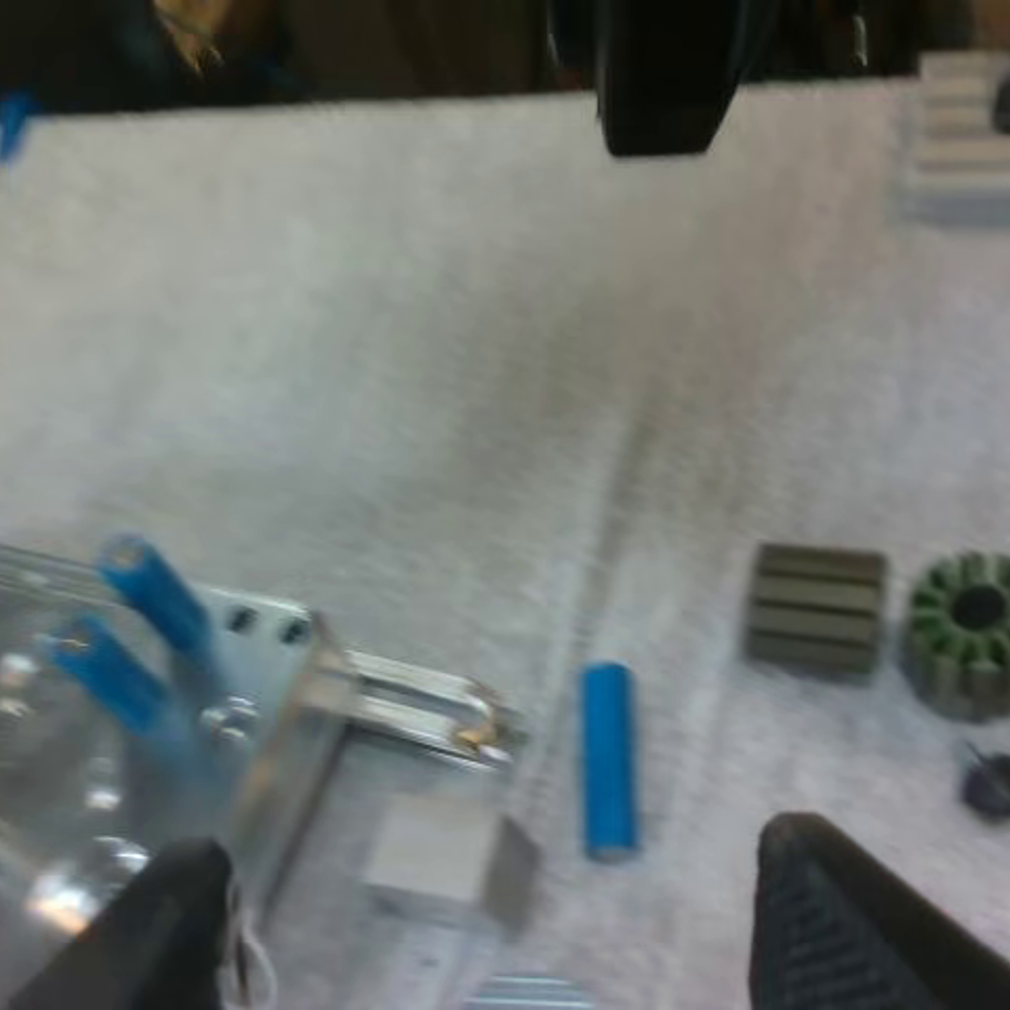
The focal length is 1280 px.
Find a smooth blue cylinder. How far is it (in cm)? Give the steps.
Pixel: (607, 682)
Endpoints: (606, 663), (613, 861)
Size in pixels = sqrt((613 - 606)^2 + (861 - 663)^2) = 198 px
True size: about 6.6 cm
Depth = focal length * true size / size in pixels = 1280 * 6.6 / 198 = 42.7 cm
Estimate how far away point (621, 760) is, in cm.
41.6
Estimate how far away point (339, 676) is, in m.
0.440
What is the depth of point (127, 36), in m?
1.261
